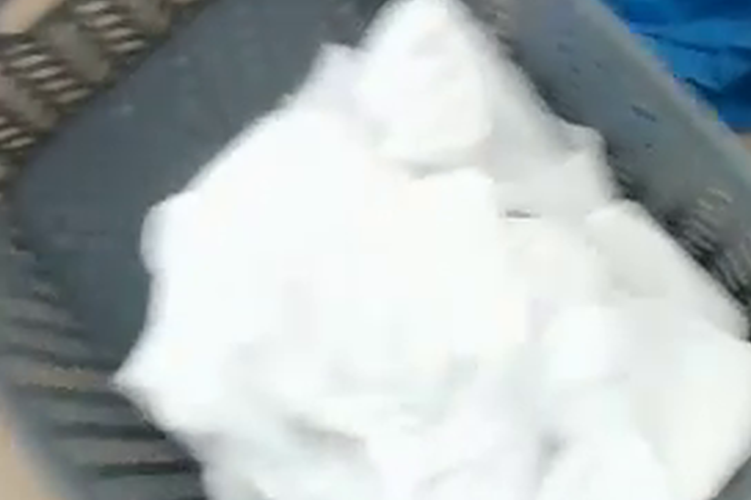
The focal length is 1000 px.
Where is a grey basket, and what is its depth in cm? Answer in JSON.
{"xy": [62, 78], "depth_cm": 39.5}
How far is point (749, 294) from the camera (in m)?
0.33
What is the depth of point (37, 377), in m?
0.32
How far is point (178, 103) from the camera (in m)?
0.42
